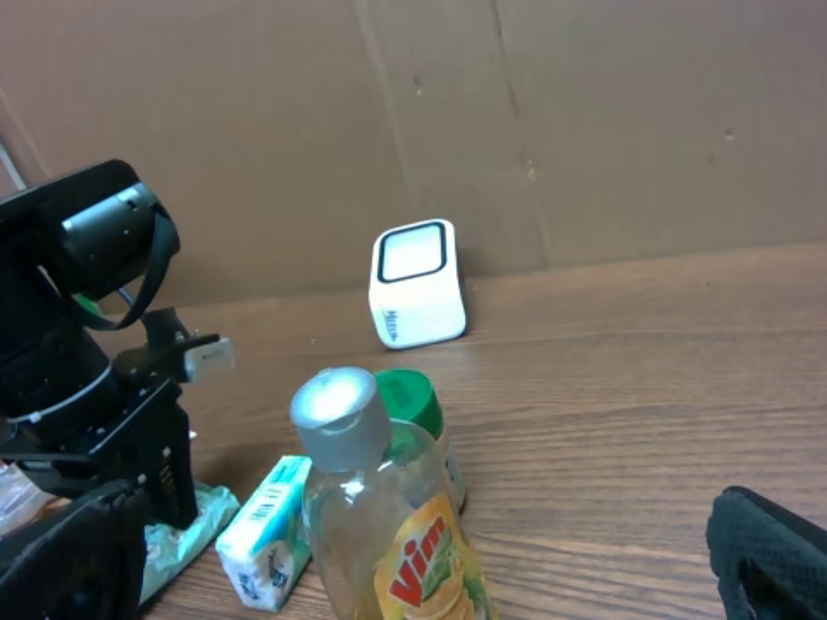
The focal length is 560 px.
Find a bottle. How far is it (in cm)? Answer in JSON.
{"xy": [397, 562], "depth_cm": 19.7}
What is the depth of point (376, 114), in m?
0.623
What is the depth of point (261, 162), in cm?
71.4
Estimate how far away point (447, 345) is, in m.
0.538
